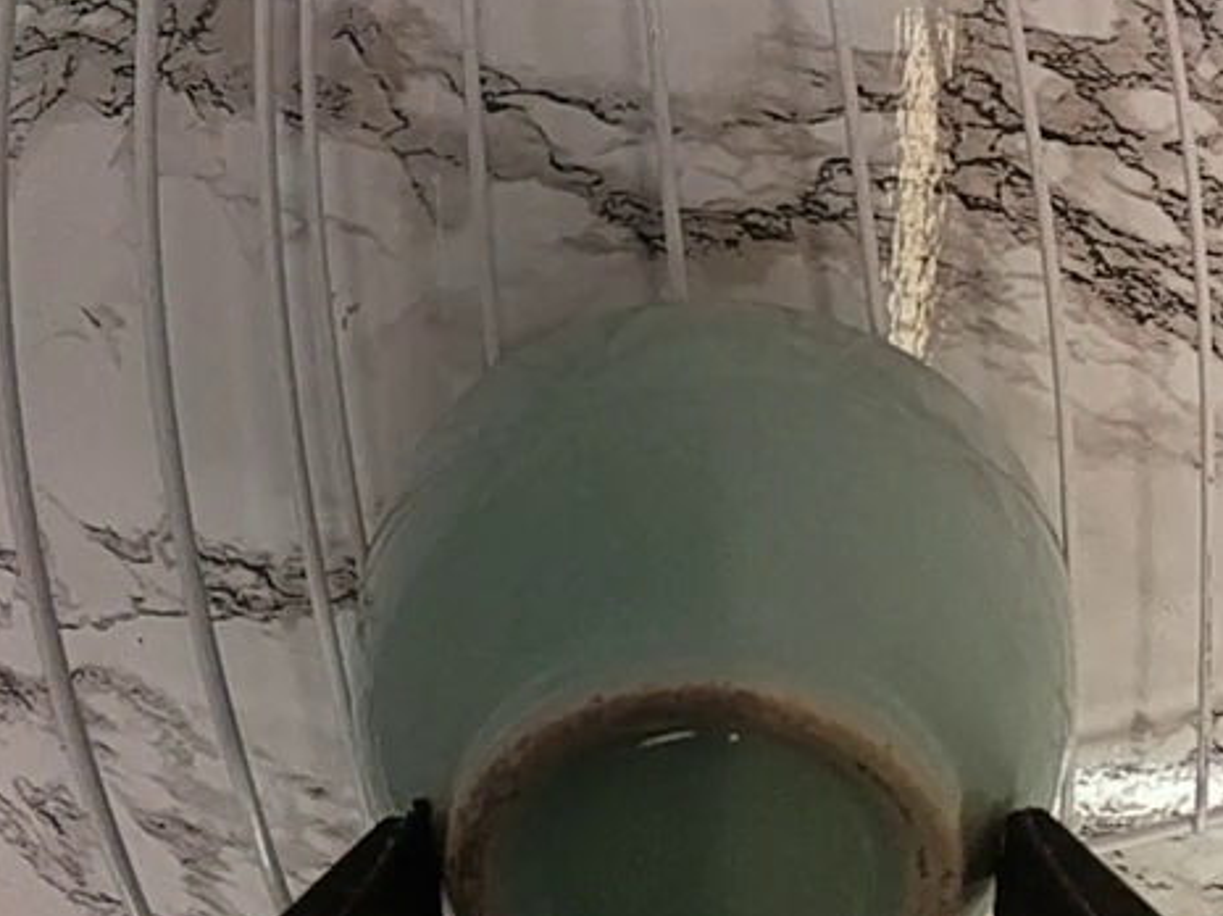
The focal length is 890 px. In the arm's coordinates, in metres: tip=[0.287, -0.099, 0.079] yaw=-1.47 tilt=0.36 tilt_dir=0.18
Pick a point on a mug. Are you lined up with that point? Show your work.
Mug: at (721, 677)
Where the gripper would land: (715, 865)
Error right in the picture ≈ 0.001 m
Error up in the picture ≈ 0.029 m
Picture right, in the arm's axes = (cos(yaw), sin(yaw)) = (cos(-1.47), sin(-1.47)) = (0.101, -0.995)
Picture up, in the arm's axes = (-sin(yaw), cos(yaw)) = (0.995, 0.101)
Move = error right * picture right + error up * picture up = 0.001 * (0.101, -0.995) + 0.029 * (0.995, 0.101) = (0.029, 0.002) m
Goal = tip + move = (0.287, -0.099) + (0.029, 0.002) = (0.316, -0.097) m
Length of the move = sqrt(0.029^2 + 0.002^2) = 0.029 m
Lined up (within 0.02 m)? 0.029 >= 0.02, so no
